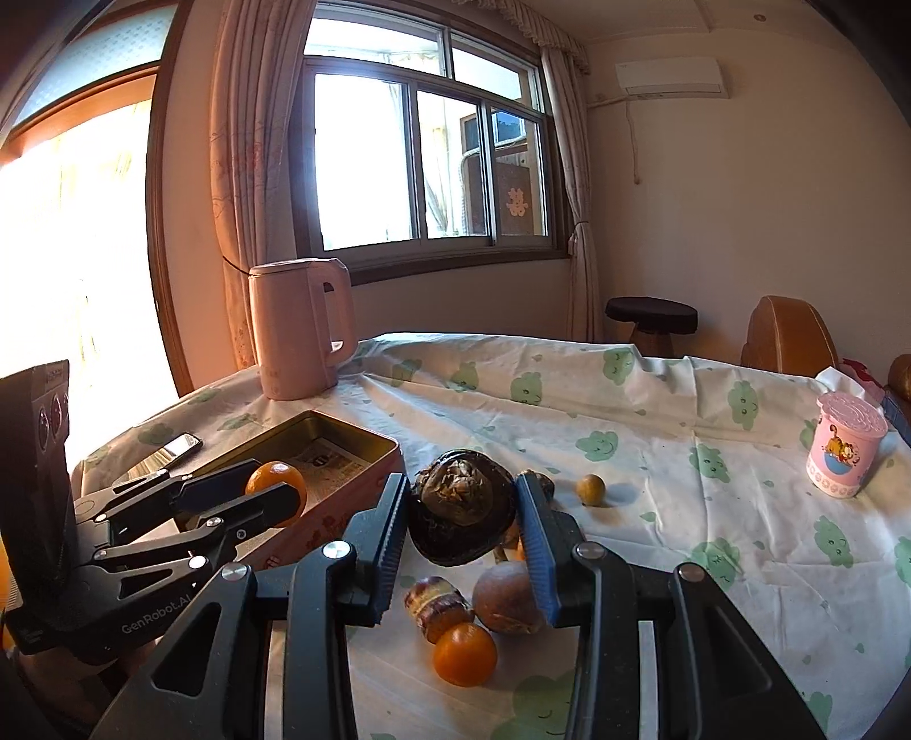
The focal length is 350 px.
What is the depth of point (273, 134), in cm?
78.9
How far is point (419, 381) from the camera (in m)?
0.50
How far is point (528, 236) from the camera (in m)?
2.02
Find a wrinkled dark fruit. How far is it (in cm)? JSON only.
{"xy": [463, 497], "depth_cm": 10.3}
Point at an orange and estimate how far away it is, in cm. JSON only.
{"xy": [466, 651], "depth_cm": 13.9}
